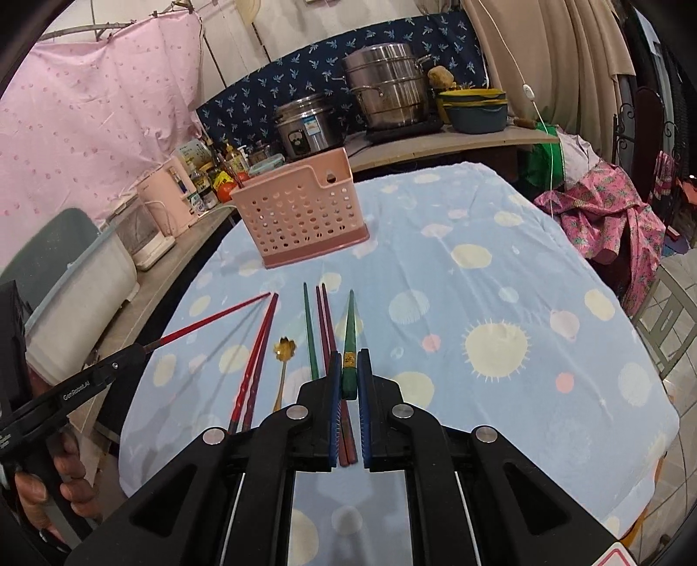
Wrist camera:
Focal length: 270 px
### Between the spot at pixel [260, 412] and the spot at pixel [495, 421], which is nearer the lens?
the spot at pixel [495, 421]

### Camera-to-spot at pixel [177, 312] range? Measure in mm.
~450 millimeters

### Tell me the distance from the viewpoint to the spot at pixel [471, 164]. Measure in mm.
~570 millimeters

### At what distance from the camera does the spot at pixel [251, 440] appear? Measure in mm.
~65 millimeters

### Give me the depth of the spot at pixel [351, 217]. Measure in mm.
~406 millimeters

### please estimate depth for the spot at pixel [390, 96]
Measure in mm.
~720 millimeters

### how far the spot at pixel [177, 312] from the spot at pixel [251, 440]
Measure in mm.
~495 millimeters

